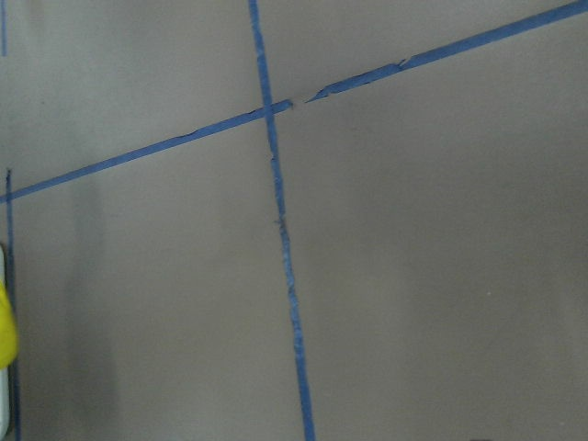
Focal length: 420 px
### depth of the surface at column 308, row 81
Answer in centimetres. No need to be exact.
Approximately 40 cm.

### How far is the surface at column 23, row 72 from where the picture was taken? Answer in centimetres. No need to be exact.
Approximately 58 cm.

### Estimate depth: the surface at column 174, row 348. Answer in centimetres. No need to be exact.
Approximately 44 cm.

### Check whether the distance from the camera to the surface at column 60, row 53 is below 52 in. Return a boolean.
True

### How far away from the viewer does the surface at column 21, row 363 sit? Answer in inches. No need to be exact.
Approximately 21 in.

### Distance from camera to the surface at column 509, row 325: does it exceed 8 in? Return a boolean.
True

